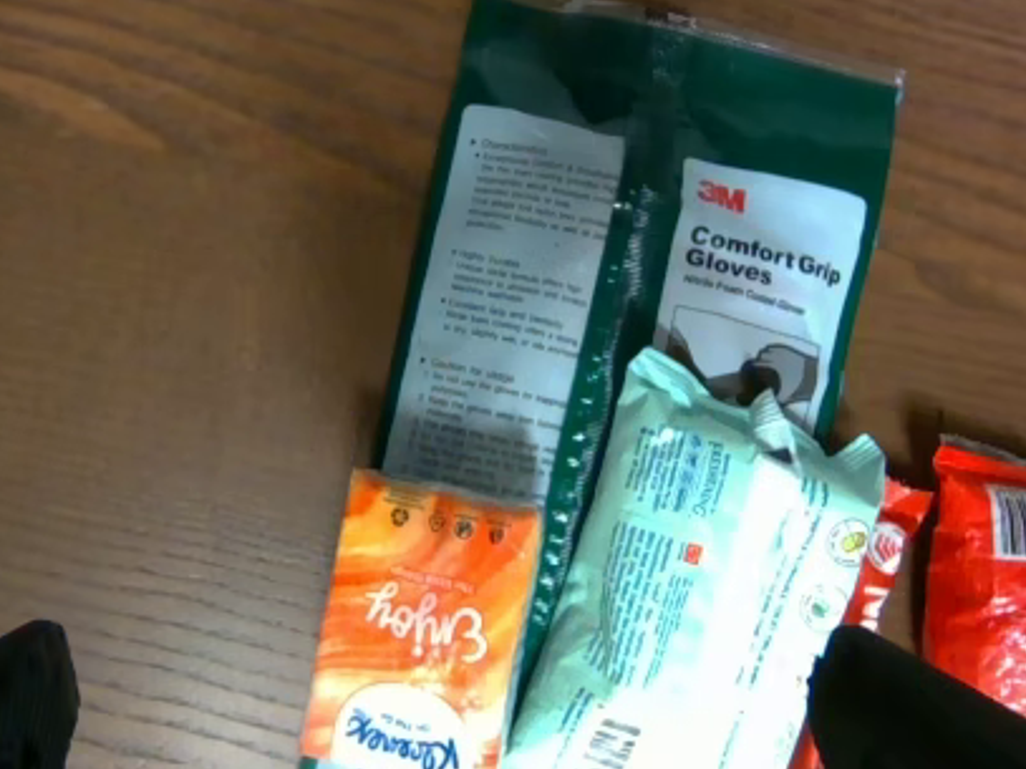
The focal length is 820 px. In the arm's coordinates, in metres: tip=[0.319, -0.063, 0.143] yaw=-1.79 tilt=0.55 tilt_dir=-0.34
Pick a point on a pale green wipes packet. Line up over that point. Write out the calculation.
Pale green wipes packet: at (714, 568)
Where the gripper would land: (401, 556)
Offset right in the picture ~ 0.082 m
Offset up in the picture ~ -0.004 m
Picture right, in the arm's axes = (cos(yaw), sin(yaw)) = (cos(-1.79), sin(-1.79)) = (-0.217, -0.976)
Picture up, in the arm's axes = (-sin(yaw), cos(yaw)) = (0.976, -0.217)
Move = offset right * picture right + offset up * picture up = 0.082 * (-0.217, -0.976) + (-0.004) * (0.976, -0.217) = (-0.022, -0.079) m
New position = tip + move = (0.319, -0.063) + (-0.022, -0.079) = (0.297, -0.142) m
Distance to move = sqrt((-0.022)**2 + (-0.079)**2) = 0.082 m
Lined up to begin with (within 0.02 m)? 0.082 >= 0.02, so no
